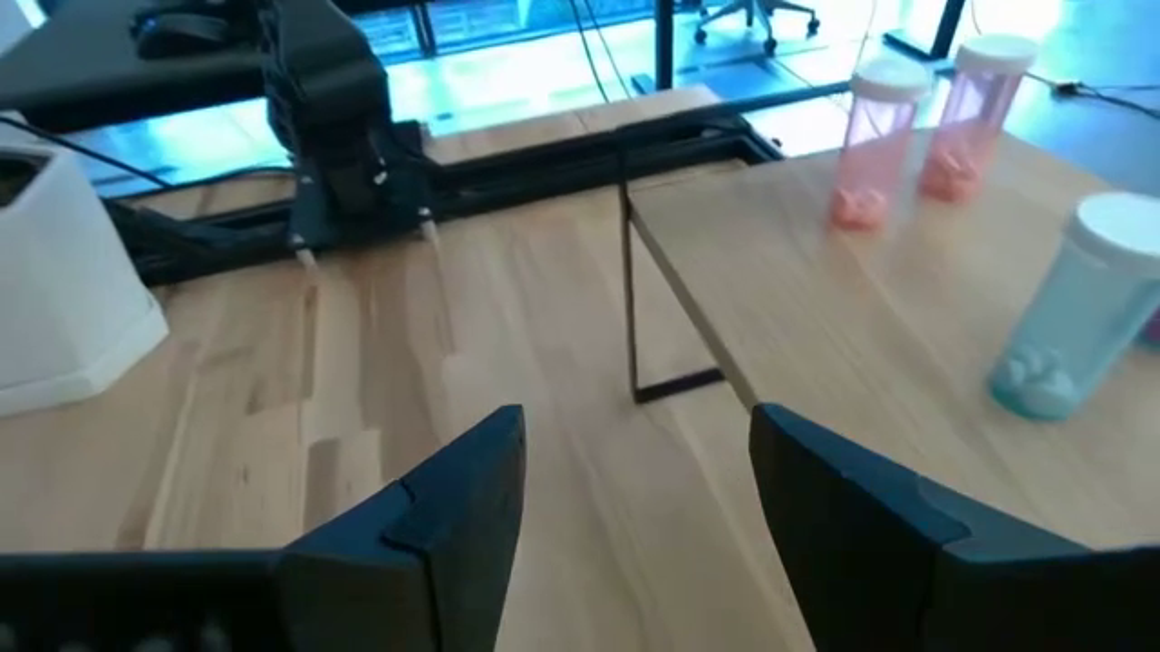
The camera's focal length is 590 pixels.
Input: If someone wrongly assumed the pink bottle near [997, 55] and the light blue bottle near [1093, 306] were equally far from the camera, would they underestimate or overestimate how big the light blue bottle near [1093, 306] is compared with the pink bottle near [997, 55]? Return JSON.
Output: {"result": "overestimate"}
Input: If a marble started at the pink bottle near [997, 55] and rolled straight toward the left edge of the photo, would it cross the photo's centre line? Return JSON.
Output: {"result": "yes"}
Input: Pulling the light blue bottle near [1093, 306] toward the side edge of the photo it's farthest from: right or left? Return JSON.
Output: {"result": "left"}
